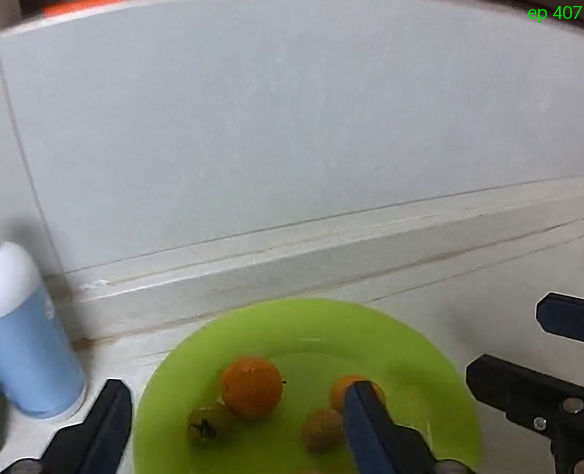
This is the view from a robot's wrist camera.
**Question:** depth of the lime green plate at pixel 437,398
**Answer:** 26.5 centimeters

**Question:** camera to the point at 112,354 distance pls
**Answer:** 30.9 centimeters

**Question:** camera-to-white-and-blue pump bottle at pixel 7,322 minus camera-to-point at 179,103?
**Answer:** -7.4 centimeters

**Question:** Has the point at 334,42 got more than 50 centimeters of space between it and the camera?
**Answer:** No

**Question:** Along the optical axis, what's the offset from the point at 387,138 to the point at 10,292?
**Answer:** -15.1 centimeters

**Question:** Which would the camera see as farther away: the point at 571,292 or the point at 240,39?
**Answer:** The point at 571,292

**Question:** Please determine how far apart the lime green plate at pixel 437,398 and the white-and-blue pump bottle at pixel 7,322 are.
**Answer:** 27.4 centimeters

